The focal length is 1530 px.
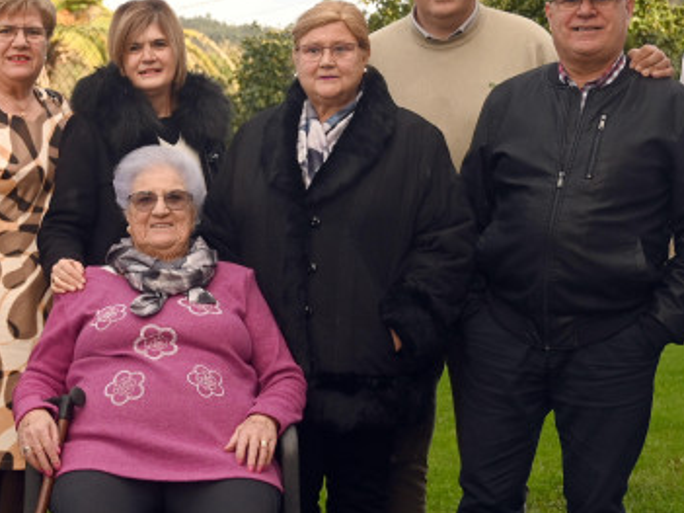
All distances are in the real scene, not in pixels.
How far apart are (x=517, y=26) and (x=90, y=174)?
4.56ft

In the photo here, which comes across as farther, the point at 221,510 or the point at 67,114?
the point at 67,114

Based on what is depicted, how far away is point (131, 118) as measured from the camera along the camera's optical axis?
4.20 metres

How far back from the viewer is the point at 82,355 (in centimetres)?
379

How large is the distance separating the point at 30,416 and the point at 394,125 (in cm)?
123

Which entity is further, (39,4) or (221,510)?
(39,4)

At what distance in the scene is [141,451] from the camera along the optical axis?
3.60 meters

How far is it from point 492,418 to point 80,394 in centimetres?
112

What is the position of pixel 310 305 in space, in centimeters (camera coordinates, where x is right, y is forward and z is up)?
(-8, 403, -13)

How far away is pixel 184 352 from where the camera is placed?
12.3 ft

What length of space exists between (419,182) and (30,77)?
3.79 ft

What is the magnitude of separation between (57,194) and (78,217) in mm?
97

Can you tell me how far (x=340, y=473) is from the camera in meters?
4.12

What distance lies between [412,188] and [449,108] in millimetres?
614

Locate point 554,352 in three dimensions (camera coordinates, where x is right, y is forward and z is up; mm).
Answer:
(544, 4040, -247)

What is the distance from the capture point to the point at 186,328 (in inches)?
148

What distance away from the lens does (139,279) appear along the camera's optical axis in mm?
3801

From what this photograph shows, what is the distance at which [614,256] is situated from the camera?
395 centimetres

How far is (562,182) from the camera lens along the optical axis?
400 centimetres

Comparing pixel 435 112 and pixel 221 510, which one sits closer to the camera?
pixel 221 510

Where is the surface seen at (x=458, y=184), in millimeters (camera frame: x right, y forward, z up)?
(305, 4104, 190)
